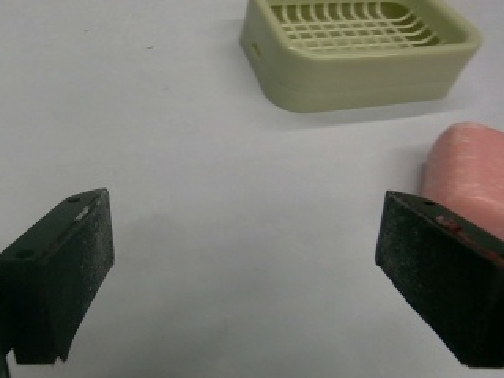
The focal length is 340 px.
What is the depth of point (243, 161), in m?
0.17
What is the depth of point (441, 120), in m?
0.20
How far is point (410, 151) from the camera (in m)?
0.18
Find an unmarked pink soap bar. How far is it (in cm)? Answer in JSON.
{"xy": [484, 178], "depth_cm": 13.3}
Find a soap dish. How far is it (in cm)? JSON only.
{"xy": [344, 54], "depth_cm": 16.9}
